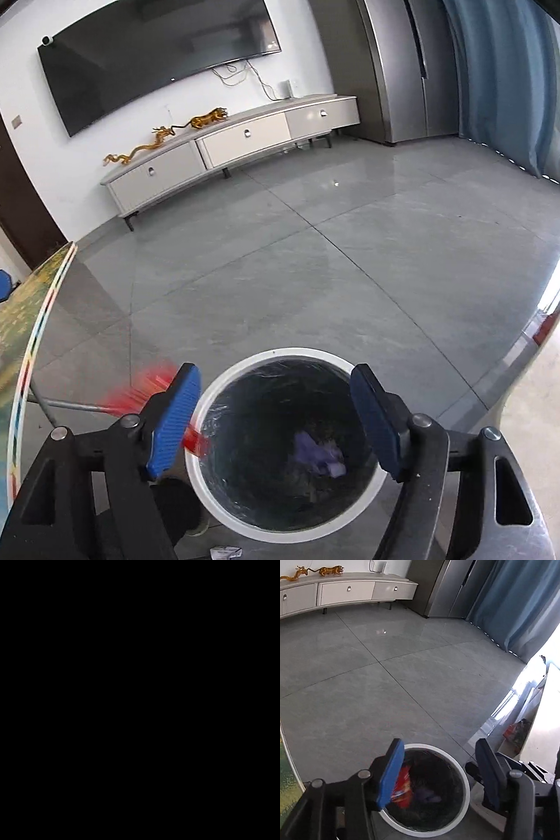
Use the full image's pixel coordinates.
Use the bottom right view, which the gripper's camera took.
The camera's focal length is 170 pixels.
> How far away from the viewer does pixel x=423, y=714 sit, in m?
approximately 0.866 m
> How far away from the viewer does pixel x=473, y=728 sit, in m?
approximately 0.897 m
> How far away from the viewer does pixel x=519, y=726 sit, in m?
approximately 0.691 m
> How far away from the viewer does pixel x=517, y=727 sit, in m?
approximately 0.699 m
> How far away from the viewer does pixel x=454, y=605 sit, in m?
approximately 1.921 m
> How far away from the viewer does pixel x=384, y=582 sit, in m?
approximately 1.403 m
